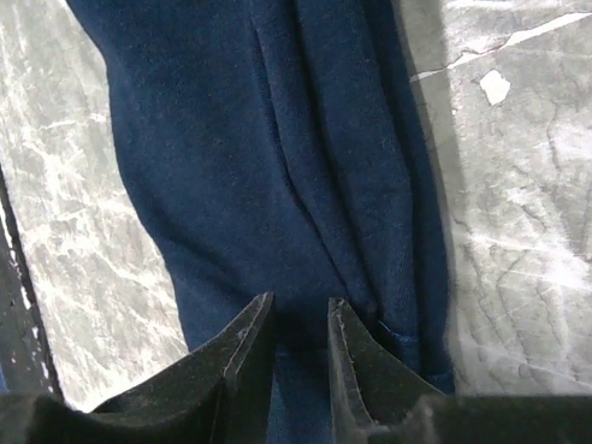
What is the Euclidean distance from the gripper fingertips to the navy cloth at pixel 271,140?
The separation between the fingertips and the navy cloth at pixel 271,140 measures 0.048 meters.
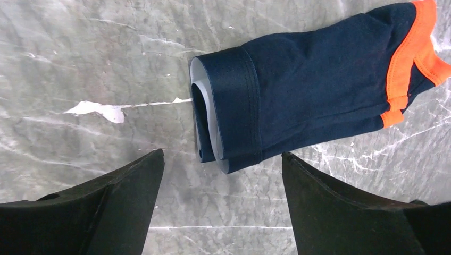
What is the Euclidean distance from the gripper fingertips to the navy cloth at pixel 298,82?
The separation between the fingertips and the navy cloth at pixel 298,82 measures 0.074 meters.
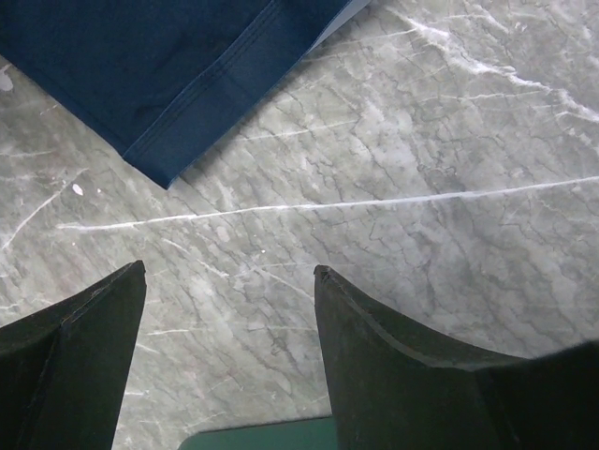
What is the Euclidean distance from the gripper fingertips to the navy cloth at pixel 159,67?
The separation between the fingertips and the navy cloth at pixel 159,67 measures 0.125 meters.
